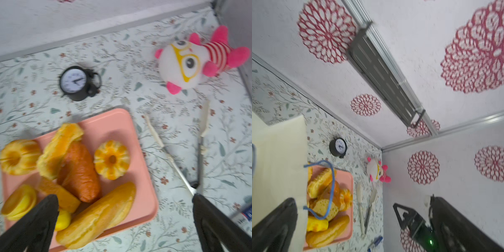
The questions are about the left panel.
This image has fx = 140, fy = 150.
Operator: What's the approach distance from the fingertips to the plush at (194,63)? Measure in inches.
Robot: 11.0 in from the fingertips.
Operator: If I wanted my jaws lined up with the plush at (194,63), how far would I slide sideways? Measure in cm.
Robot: Approximately 15.9 cm right.
